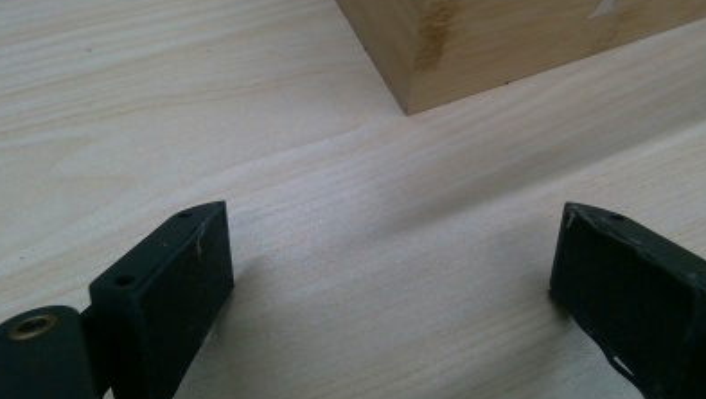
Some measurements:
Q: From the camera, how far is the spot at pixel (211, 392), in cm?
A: Depth: 9.1 centimetres.
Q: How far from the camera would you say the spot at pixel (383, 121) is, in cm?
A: Around 12.6 centimetres.
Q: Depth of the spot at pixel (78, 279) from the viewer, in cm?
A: 10.5 centimetres, roughly.
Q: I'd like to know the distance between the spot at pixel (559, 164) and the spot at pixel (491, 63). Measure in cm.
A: They're about 3.7 centimetres apart.
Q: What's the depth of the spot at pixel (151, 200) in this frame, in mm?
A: Approximately 115 millimetres.
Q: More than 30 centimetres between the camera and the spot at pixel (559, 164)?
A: No
